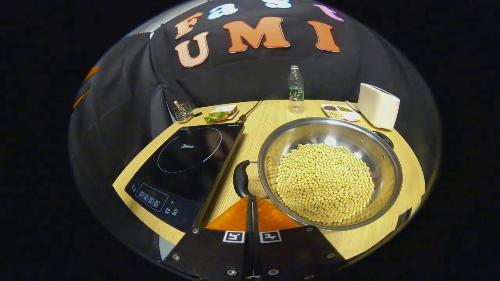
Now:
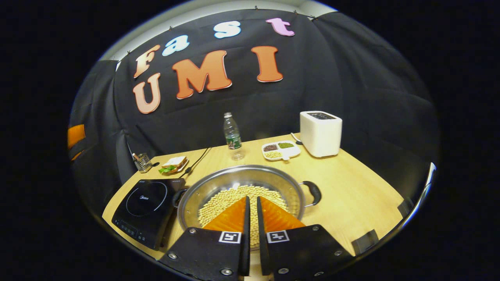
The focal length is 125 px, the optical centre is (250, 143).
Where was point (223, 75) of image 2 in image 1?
[280, 37]
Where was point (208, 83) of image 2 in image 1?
[265, 41]
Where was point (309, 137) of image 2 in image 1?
[371, 106]
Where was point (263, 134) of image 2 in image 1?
[319, 96]
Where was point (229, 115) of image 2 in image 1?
[296, 68]
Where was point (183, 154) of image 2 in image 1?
[232, 104]
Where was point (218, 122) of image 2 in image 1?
[273, 78]
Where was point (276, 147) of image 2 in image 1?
[336, 109]
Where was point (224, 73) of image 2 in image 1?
[281, 35]
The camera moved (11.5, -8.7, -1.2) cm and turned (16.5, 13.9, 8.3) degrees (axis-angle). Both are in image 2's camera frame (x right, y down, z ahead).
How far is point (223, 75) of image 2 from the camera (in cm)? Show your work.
Match in image 1: (280, 37)
Lens distortion: too large to triangulate
Depth ≈ 62.2 cm
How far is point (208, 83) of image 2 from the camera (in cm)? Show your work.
Match in image 1: (265, 41)
Lens distortion: too large to triangulate
Depth ≈ 63.3 cm
